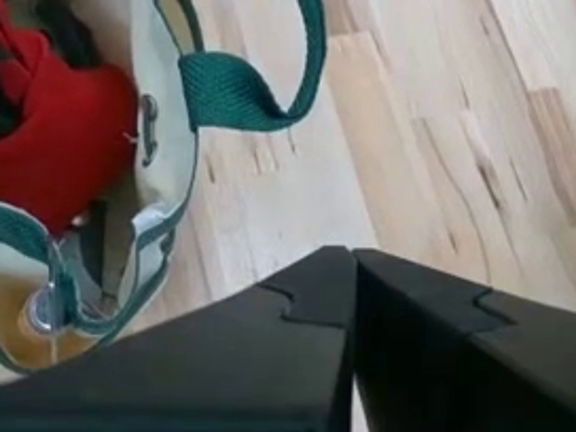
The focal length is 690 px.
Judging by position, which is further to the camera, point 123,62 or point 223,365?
point 123,62

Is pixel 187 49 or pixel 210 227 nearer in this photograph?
pixel 187 49

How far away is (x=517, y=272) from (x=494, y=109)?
0.338 ft

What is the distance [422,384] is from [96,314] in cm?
16.5

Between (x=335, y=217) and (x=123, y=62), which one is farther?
(x=335, y=217)

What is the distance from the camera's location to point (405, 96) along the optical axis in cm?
41.7

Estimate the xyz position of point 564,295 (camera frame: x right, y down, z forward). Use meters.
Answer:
(0.160, 0.045, 0.404)

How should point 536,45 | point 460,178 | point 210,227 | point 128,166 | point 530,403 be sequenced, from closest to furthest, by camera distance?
1. point 530,403
2. point 128,166
3. point 210,227
4. point 460,178
5. point 536,45

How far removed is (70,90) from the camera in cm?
28.1

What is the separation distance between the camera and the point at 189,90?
0.22m

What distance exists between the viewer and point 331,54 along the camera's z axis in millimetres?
414

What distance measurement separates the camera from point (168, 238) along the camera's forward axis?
0.808ft

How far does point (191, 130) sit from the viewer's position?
0.732 feet

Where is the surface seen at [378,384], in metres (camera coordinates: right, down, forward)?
(0.011, 0.021, 0.088)

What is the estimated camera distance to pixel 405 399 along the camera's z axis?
0.08 metres

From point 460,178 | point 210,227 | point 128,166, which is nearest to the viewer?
point 128,166

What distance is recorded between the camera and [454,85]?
1.406ft

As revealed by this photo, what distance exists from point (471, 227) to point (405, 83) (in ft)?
0.31

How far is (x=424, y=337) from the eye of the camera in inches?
2.84

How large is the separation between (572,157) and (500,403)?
0.41 metres

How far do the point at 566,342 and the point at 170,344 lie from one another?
0.03 meters

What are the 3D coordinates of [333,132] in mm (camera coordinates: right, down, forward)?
(26, -49, 399)

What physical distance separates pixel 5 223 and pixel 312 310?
0.17m
